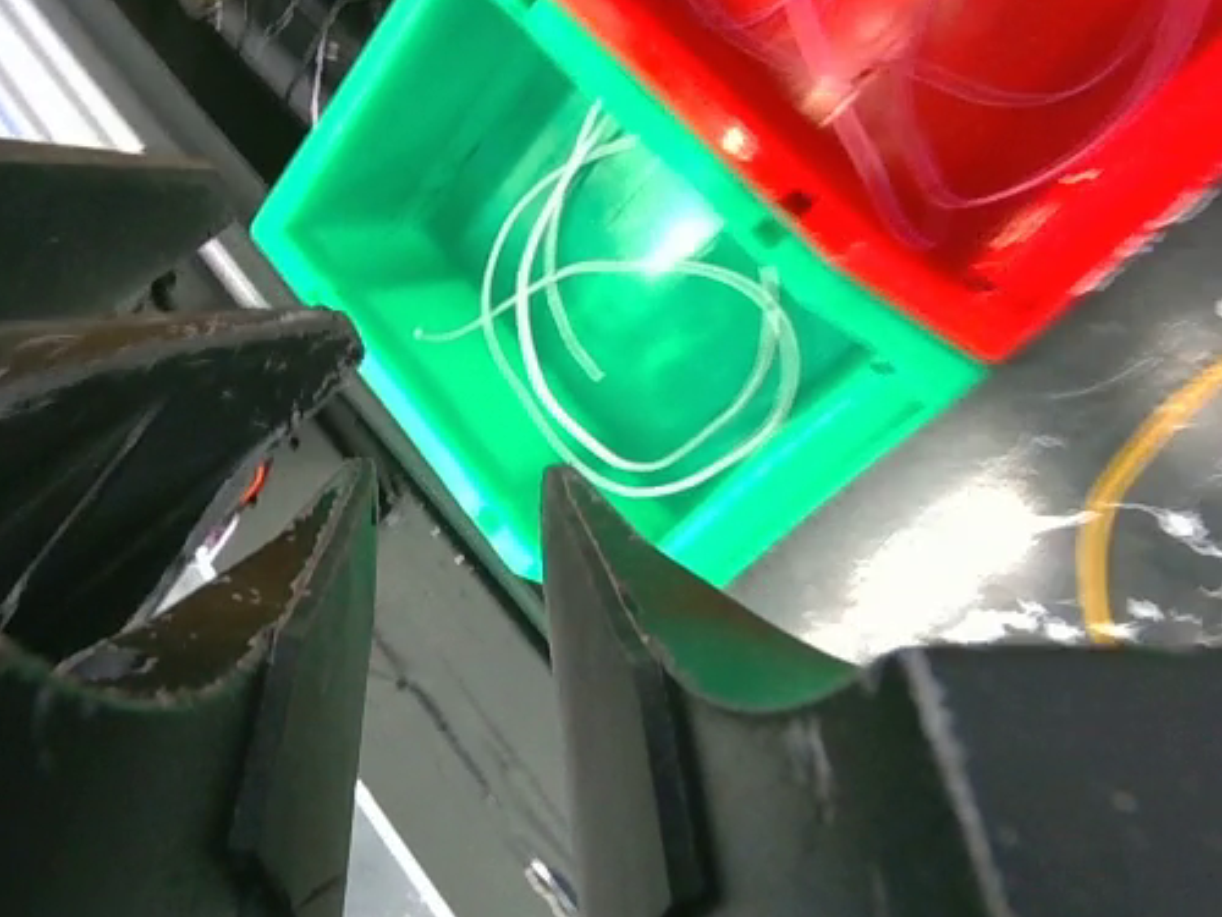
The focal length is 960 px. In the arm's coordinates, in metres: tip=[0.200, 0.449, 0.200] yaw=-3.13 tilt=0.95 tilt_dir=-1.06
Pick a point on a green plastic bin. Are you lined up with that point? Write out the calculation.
Green plastic bin: at (468, 94)
Where the gripper would land if lowered straight down: (786, 385)
Offset right in the picture ≈ -0.094 m
Offset up in the picture ≈ 0.094 m
Picture right, in the arm's axes = (cos(yaw), sin(yaw)) = (cos(-3.13), sin(-3.13)) = (-1.000, -0.012)
Picture up, in the arm's axes = (-sin(yaw), cos(yaw)) = (0.012, -1.000)
Move = offset right × picture right + offset up × picture up = -0.094 × (-1.000, -0.012) + 0.094 × (0.012, -1.000) = (0.095, -0.093) m
New position = tip + move = (0.200, 0.449) + (0.095, -0.093) = (0.295, 0.356) m
Distance to move = √(0.095² + (-0.093)²) = 0.133 m
Lined up (within 0.02 m)? 0.133 ≥ 0.02, so no
